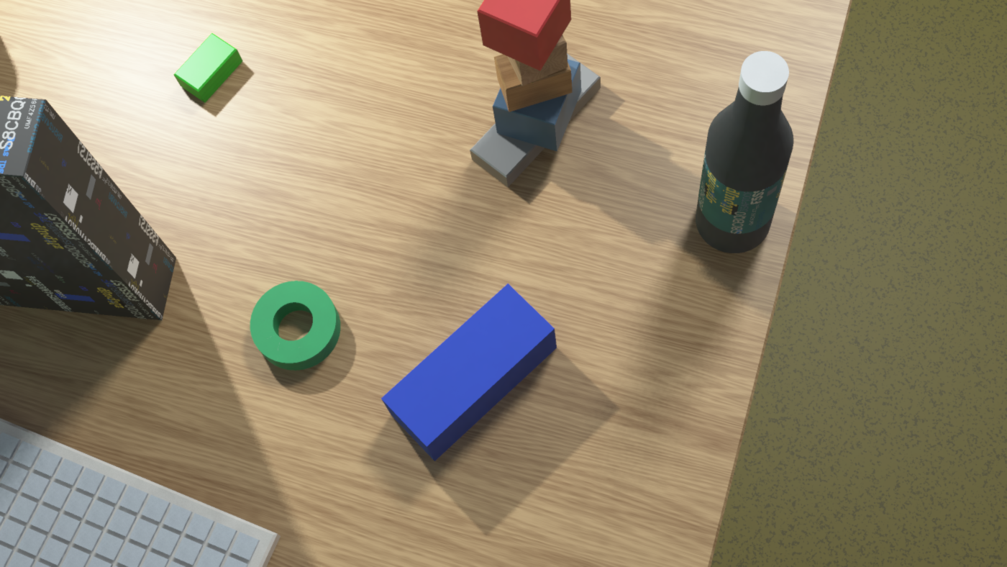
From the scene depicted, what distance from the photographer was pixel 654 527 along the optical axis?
37.66 inches

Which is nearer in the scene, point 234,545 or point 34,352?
point 234,545

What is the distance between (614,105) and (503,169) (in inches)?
4.52

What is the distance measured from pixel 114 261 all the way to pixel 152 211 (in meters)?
0.14

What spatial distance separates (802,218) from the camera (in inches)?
74.32

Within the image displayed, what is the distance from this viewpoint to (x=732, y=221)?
0.97 m

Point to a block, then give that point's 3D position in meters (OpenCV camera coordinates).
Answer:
[470,371], at (-0.024, 0.065, 0.962)

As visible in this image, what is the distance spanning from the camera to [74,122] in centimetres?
111.9

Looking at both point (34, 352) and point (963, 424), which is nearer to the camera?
point (34, 352)

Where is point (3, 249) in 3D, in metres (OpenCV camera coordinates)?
(-0.359, -0.024, 0.930)

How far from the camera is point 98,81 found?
1132 millimetres

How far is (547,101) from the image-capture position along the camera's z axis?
1.01m

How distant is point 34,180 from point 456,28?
430 millimetres

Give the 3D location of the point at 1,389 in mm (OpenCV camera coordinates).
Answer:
(-400, 85, 1036)

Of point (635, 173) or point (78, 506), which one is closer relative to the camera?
point (78, 506)

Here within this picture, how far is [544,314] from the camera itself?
1.02m

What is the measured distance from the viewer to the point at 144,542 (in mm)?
965

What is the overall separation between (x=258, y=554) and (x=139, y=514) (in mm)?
98
